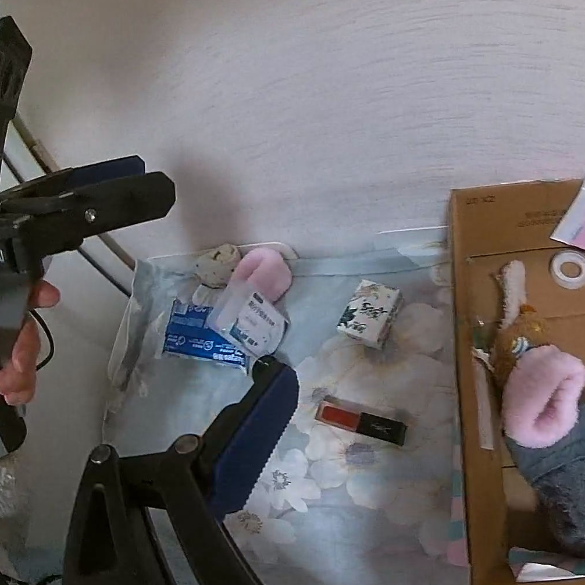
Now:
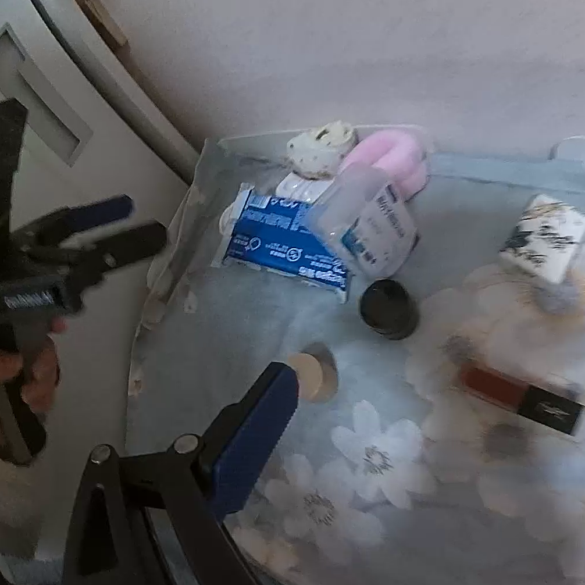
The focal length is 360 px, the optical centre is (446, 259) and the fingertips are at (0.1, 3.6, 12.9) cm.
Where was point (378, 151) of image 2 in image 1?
[252, 266]
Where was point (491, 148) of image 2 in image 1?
[330, 250]
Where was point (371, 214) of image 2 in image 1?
[247, 314]
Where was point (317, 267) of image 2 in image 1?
[224, 352]
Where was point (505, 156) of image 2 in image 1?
[341, 254]
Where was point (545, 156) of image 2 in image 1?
[367, 250]
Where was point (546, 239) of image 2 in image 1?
[366, 312]
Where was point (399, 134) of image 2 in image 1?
[265, 250]
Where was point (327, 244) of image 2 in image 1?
[225, 336]
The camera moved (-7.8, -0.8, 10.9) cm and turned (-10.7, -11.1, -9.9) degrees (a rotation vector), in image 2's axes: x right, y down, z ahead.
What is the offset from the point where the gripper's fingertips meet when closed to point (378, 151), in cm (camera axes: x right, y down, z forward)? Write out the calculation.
Match in image 1: (252, 266)
Lens distortion: too large to triangulate
Estimated depth ≈ 26.2 cm
Right of the camera ≈ -5.1 cm
Down from the camera ≈ -8.2 cm
Offset = (right, down, depth) − fingertips = (-5.1, -8.2, 26.2) − (0.1, 3.6, 12.9) = (-5.2, -11.8, 13.3) cm
Between the fingers? no
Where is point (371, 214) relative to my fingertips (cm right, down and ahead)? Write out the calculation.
Match in image 1: (247, 314)
Lens distortion: too large to triangulate
Estimated depth ≈ 21.0 cm
Right of the camera = (x − centre x) × depth ÷ focal length = (371 − 446) × 21.0 ÷ 360 = -4.4 cm
Down from the camera = (y − centre y) × depth ÷ focal length = (214 − 259) × 21.0 ÷ 360 = -2.6 cm
Offset = (right, down, depth) − fingertips = (-4.4, -2.6, 21.0) − (0.1, 3.6, 12.9) = (-4.5, -6.2, 8.1) cm
Between the fingers? no
